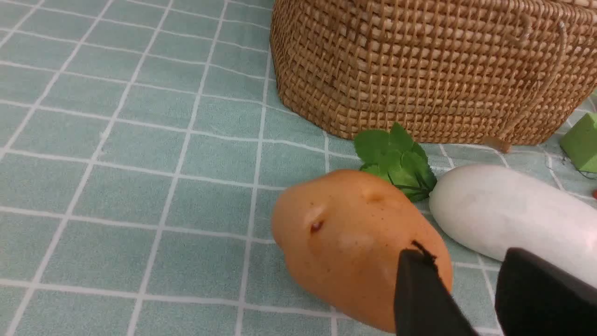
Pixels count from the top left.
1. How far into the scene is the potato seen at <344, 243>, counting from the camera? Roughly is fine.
18 cm
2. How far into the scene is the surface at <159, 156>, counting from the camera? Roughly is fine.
26 cm
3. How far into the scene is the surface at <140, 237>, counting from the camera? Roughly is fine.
22 cm
